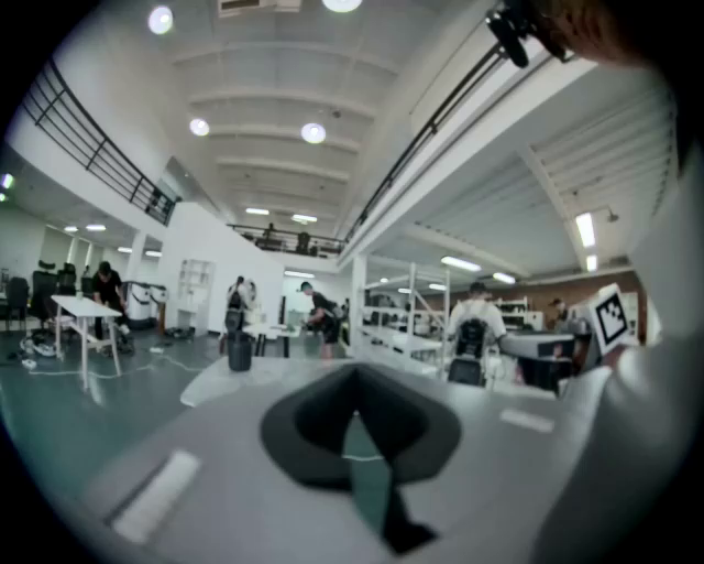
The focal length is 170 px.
**Let me know how far beyond the point at [474, 207] the point at [440, 228] sits along the viewing direction. Reply in plain English.**
0.68 m.

**If you measured from the camera, would the point at [257, 367] or the jug at [240, 350] be closer? Reply in plain English.**
The jug at [240, 350] is the nearer one.

**Along the viewing direction, how far away is the point at [427, 234]? Reply in plain English.**
Approximately 2.65 m.

